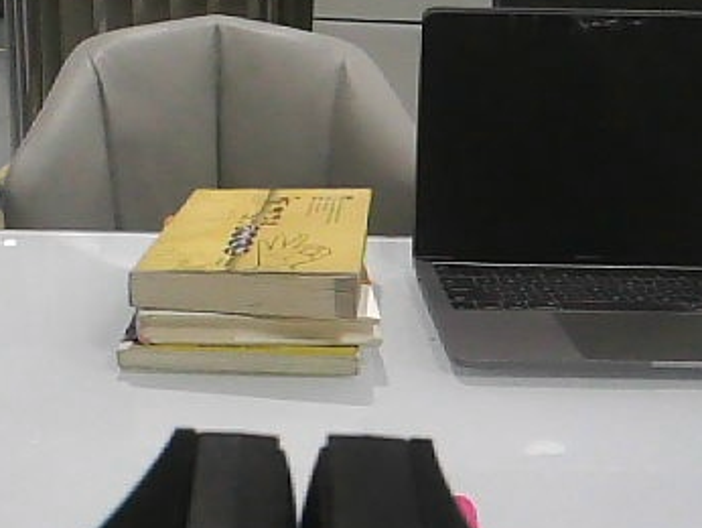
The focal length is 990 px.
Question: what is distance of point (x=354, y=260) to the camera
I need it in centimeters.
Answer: about 63.3 centimeters

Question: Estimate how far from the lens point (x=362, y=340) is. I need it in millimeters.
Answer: about 634 millimeters

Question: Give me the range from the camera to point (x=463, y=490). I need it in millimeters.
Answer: about 507 millimeters

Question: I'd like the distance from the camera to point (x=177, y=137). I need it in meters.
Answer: about 1.154 meters

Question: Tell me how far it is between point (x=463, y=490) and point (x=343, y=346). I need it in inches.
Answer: about 6.0 inches

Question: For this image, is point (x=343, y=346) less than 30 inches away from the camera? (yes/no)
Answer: yes

